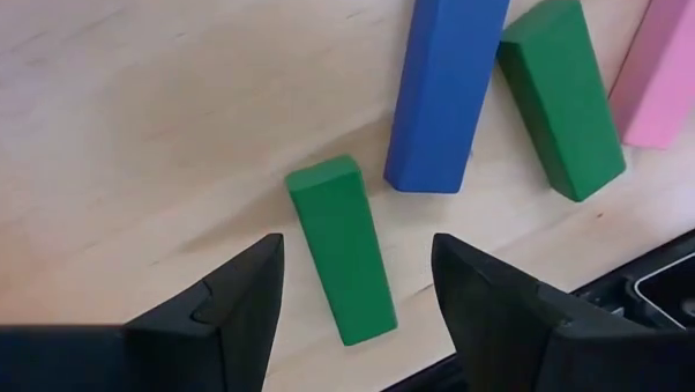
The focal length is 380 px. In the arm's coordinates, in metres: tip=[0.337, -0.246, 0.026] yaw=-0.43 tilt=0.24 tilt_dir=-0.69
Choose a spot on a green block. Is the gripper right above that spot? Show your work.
Green block: at (545, 54)
Spot straight below the gripper: (342, 217)
Gap right in the picture ≈ 0.070 m
Gap up in the picture ≈ 0.052 m
Picture right, in the arm's axes = (cos(yaw), sin(yaw)) = (cos(-0.43), sin(-0.43)) = (0.909, -0.417)
Picture up, in the arm's axes = (-sin(yaw), cos(yaw)) = (0.417, 0.909)
Move = gap right · picture right + gap up · picture up = 0.070 · (0.909, -0.417) + 0.052 · (0.417, 0.909) = (0.085, 0.018) m
Target = tip + move = (0.337, -0.246) + (0.085, 0.018) = (0.422, -0.228) m
Distance to move = √(0.085² + 0.018²) = 0.087 m
Lined up (within 0.02 m)? 0.087 ≥ 0.02, so no
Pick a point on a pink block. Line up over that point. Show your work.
Pink block: at (652, 96)
Spot straight below the gripper: (342, 217)
Gap right in the picture ≈ 0.120 m
Gap up in the picture ≈ 0.036 m
Picture right, in the arm's axes = (cos(yaw), sin(yaw)) = (cos(-0.43), sin(-0.43)) = (0.909, -0.417)
Picture up, in the arm's axes = (-sin(yaw), cos(yaw)) = (0.417, 0.909)
Move = gap right · picture right + gap up · picture up = 0.120 · (0.909, -0.417) + 0.036 · (0.417, 0.909) = (0.124, -0.017) m
Target = tip + move = (0.337, -0.246) + (0.124, -0.017) = (0.461, -0.263) m
Distance to move = √(0.124² + (-0.017)²) = 0.125 m
Lined up before moving (within 0.02 m)? 0.125 ≥ 0.02, so no
